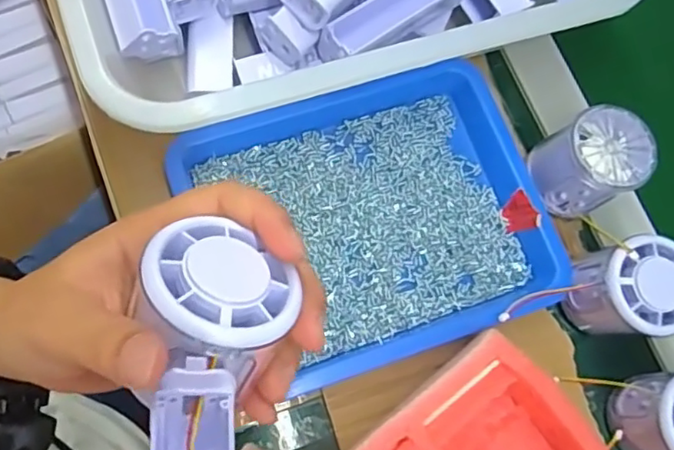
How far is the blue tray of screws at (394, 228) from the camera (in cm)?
39.1
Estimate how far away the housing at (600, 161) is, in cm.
39.6
